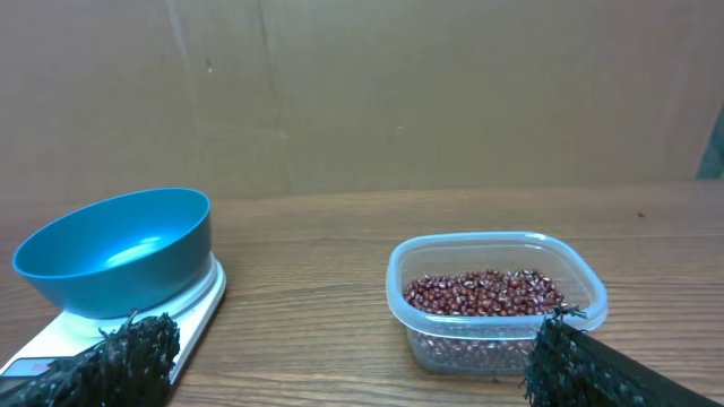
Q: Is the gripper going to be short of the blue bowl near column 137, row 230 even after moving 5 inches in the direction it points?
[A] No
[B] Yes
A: B
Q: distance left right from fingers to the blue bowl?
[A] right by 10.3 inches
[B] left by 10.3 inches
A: B
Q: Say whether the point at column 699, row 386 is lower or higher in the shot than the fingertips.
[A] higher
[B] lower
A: B
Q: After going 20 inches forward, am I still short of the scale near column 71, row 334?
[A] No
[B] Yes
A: A
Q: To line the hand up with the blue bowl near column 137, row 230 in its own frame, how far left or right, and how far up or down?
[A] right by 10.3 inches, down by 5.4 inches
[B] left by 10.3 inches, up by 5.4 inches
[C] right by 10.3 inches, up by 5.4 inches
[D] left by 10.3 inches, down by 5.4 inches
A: D
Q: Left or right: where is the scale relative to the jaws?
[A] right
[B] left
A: B
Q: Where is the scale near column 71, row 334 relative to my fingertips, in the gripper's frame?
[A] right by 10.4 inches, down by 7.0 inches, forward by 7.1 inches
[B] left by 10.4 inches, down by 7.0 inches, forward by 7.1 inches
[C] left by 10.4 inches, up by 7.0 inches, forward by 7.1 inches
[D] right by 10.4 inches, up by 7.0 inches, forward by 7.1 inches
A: B
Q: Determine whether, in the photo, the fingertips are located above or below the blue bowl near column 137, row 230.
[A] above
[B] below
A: B
